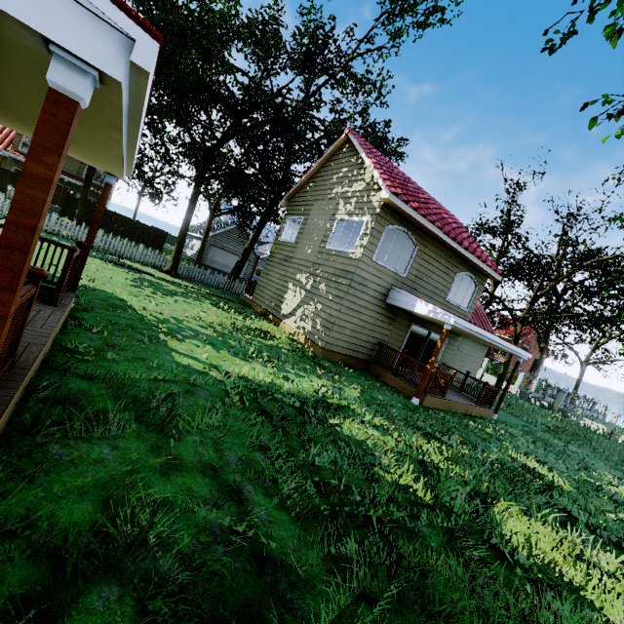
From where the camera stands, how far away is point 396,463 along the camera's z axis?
5086 millimetres

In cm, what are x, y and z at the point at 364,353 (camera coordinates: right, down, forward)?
(213, 169, 1273)

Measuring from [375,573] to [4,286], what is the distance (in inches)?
144

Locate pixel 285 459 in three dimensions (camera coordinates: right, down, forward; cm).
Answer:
(-34, 186, 394)

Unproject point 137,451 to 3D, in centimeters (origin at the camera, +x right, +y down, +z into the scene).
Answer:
(-181, 145, 324)

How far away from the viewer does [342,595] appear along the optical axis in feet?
8.07

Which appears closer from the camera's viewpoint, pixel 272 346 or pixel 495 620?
pixel 495 620

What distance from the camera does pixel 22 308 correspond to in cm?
286

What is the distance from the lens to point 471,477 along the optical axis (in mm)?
5875

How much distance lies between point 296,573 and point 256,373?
15.0 feet

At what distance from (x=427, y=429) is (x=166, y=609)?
6856 millimetres

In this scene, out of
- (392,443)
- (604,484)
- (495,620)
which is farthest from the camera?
(604,484)

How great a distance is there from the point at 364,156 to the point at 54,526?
44.2 feet

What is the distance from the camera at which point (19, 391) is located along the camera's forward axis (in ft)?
9.70

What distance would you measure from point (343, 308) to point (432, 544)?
8.46 m

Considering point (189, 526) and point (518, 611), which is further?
point (518, 611)

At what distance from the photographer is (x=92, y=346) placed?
485 cm

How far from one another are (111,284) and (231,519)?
9513 millimetres

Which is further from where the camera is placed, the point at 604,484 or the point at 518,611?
the point at 604,484

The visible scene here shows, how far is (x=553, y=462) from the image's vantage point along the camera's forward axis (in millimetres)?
9695

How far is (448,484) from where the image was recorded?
5340 millimetres

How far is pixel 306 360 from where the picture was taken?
981 cm

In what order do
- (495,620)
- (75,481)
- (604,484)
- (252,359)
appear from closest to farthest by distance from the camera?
(75,481) < (495,620) < (252,359) < (604,484)
